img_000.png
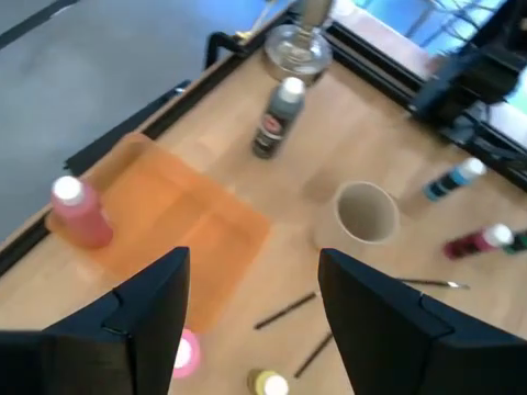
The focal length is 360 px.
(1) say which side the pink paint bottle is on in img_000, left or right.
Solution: left
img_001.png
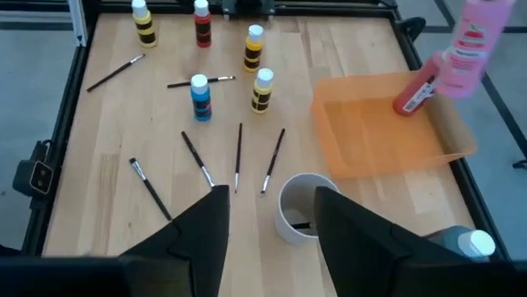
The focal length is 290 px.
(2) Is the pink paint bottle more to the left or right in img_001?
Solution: right
